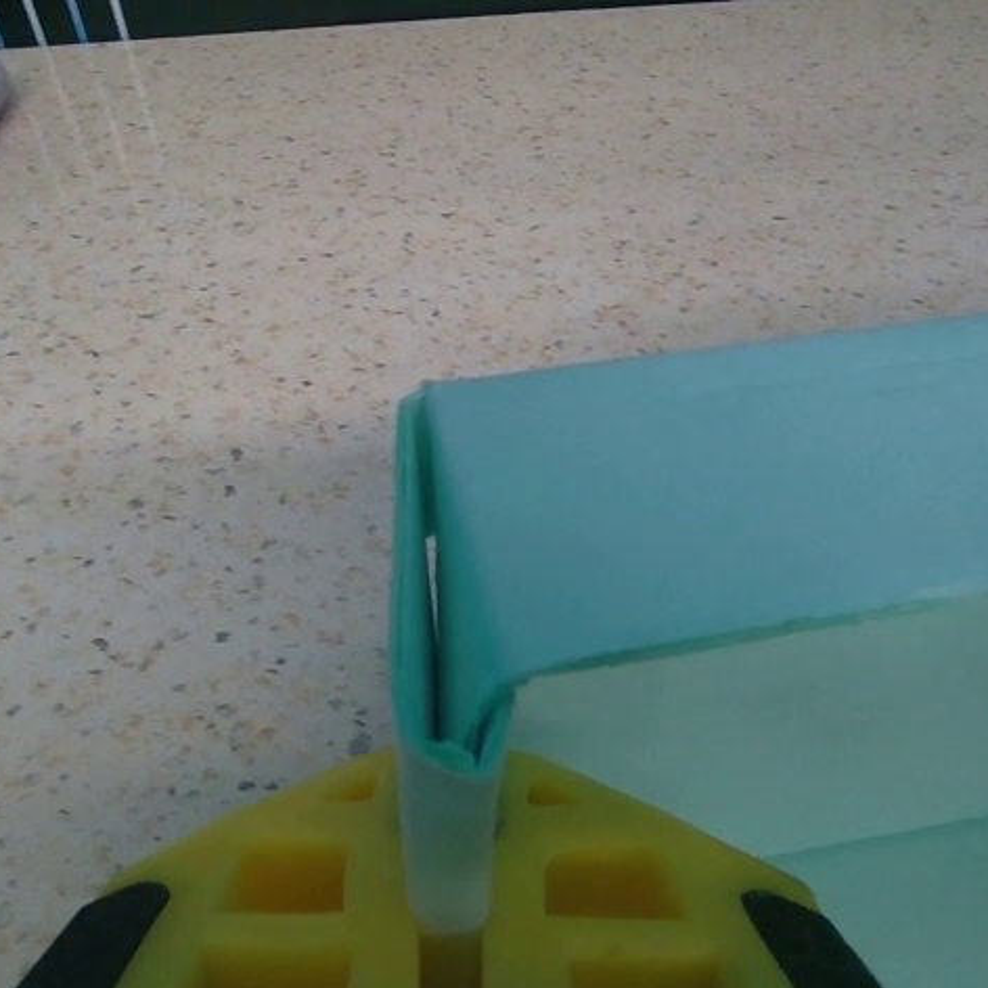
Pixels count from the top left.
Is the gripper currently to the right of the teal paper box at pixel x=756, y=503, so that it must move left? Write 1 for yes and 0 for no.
0

